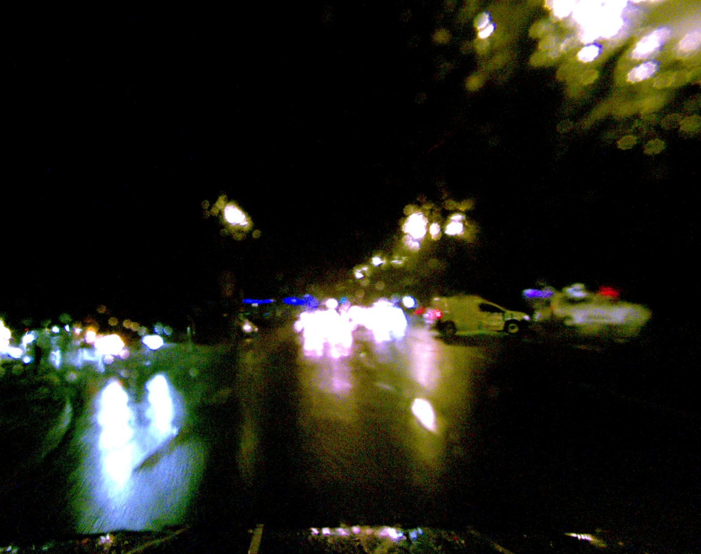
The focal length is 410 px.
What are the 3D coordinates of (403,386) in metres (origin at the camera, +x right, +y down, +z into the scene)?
(1.04, 2.26, 8.67)

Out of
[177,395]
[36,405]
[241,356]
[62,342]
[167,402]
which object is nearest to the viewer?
[36,405]

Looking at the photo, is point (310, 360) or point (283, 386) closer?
point (283, 386)

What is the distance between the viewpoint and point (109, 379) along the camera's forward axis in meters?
10.7

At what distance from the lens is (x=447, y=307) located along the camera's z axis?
69.3 ft

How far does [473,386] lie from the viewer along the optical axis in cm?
850

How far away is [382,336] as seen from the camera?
68.8ft

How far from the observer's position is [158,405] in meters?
7.11

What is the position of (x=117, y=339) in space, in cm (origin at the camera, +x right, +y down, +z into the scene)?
(-729, 191, 1155)

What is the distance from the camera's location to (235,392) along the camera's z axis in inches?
325

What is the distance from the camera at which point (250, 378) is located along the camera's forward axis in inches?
390

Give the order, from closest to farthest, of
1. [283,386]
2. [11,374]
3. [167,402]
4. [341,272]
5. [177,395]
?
[167,402] → [177,395] → [283,386] → [11,374] → [341,272]

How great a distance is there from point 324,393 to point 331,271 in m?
38.0

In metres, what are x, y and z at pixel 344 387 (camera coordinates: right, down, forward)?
(-0.14, 2.32, 8.64)

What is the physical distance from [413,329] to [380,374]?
1112 cm

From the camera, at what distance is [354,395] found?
310 inches

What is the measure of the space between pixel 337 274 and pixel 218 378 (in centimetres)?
3613

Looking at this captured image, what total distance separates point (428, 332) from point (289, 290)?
52.5 m

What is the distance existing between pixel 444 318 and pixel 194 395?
1494 centimetres

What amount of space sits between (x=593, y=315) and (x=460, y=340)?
7901mm

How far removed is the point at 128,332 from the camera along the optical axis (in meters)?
13.2

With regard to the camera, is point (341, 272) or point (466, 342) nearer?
point (466, 342)

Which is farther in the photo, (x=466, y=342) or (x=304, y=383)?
(x=466, y=342)
